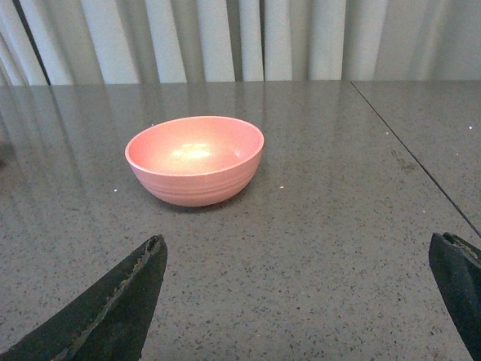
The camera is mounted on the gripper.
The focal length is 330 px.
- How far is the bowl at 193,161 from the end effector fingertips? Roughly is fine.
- Close to 30 centimeters.
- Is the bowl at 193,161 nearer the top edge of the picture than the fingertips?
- Yes.
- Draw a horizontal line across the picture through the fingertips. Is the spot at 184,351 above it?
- No.
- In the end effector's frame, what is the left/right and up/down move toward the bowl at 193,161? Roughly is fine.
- It's 9 centimeters left and 12 centimeters down in the gripper's frame.
